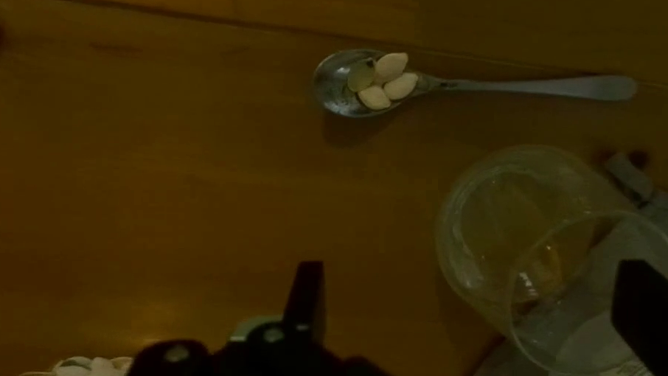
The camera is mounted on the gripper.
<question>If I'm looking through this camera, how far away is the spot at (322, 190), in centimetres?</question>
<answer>29.6 centimetres.</answer>
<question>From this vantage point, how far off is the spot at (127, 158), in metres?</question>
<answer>0.287 metres.</answer>
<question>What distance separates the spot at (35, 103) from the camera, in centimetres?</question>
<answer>27.8 centimetres.</answer>
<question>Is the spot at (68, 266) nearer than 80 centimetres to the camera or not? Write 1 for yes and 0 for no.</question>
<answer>1</answer>
